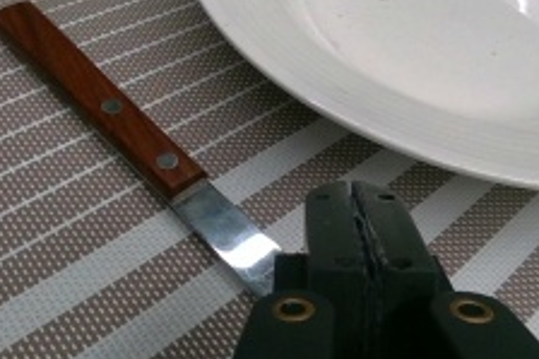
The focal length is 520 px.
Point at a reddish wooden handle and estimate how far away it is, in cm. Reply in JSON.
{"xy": [20, 25], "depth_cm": 17.7}
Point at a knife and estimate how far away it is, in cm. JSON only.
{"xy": [244, 246], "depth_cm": 14.3}
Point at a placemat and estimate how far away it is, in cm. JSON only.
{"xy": [8, 283], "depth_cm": 13.1}
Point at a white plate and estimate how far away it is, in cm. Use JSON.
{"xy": [518, 37], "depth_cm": 21.2}
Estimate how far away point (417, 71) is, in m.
0.191
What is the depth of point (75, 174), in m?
0.152
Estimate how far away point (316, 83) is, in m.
0.140
